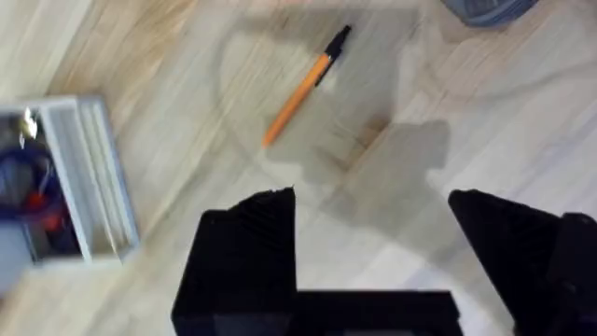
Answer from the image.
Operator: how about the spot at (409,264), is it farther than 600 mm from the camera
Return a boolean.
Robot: false
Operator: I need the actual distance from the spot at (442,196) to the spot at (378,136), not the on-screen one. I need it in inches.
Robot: 3.8 in or so.
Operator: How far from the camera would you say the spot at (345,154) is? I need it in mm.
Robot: Close to 369 mm.
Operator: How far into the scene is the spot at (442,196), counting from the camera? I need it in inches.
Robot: Around 14.6 in.
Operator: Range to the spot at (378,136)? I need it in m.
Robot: That's 0.360 m.
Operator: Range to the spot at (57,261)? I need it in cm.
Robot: Approximately 39.4 cm.
